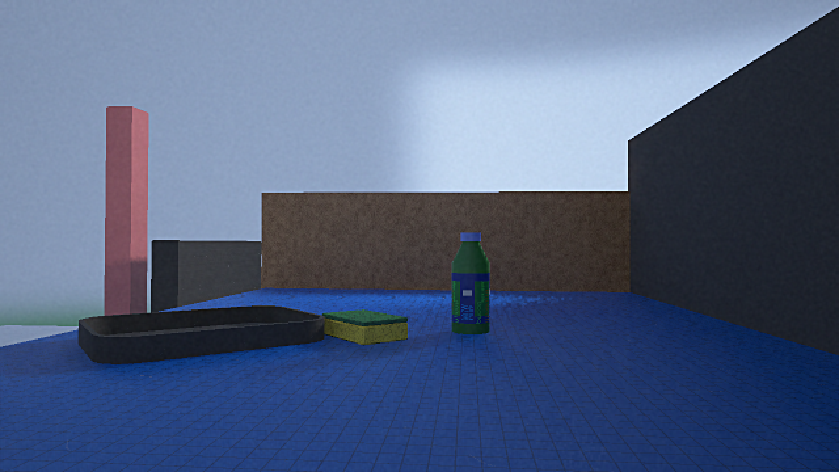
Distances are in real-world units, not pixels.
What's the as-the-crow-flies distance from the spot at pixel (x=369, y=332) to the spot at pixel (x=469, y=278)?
0.17 meters.

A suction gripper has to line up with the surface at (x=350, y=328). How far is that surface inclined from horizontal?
89°.

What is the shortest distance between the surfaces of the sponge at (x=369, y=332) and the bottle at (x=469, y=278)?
0.09 meters.

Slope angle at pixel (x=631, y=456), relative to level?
0°.

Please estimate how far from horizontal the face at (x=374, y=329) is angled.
89°.

